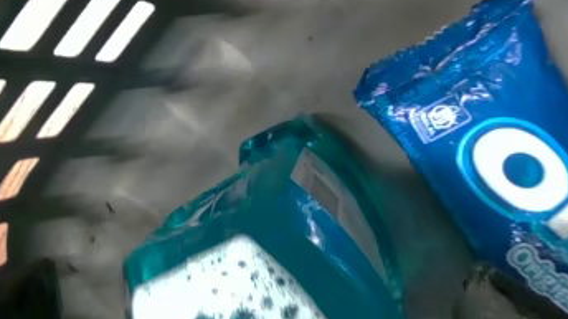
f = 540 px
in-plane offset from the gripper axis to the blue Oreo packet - Right 67 mm, then up 0 mm
